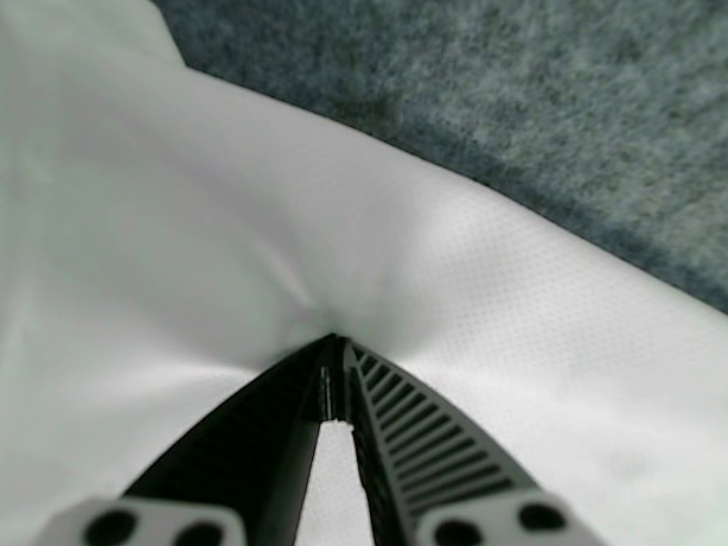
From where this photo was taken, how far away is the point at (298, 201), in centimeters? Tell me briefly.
The camera is separated from the point at (298, 201) by 11.3 centimeters.

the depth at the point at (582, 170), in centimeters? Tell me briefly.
From the lens, the point at (582, 170) is about 11.4 centimeters away.

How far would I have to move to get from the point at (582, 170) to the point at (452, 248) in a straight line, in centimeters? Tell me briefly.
The estimated distance from the point at (452, 248) to the point at (582, 170) is 3.1 centimeters.

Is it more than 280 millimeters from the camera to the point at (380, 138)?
no

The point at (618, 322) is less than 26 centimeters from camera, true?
yes

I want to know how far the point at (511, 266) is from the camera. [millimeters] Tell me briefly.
The point at (511, 266) appears at a camera distance of 119 millimeters.

